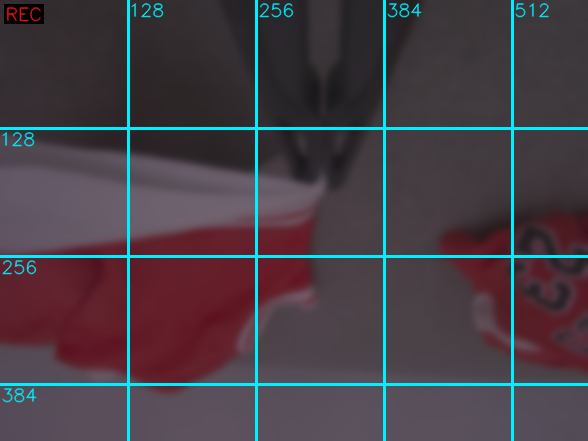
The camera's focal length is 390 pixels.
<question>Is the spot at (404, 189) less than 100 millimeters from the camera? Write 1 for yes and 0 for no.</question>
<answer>0</answer>
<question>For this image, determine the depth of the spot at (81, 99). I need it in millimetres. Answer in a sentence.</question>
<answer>The spot at (81, 99) sits 197 millimeters from the camera.</answer>
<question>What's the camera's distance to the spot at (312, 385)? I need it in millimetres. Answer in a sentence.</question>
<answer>Relative to the camera, the spot at (312, 385) sits at a depth of 590 millimeters.</answer>
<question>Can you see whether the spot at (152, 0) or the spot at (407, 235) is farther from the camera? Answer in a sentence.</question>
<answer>Looking at the spot at (152, 0) and the spot at (407, 235), the one further back is the spot at (407, 235).</answer>
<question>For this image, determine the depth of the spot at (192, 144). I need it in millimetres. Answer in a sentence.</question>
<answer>The spot at (192, 144) has a depth from the camera of 200 millimeters.</answer>
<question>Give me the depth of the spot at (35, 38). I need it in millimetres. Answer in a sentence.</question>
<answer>The camera sees the spot at (35, 38) at a depth of 182 millimeters.</answer>
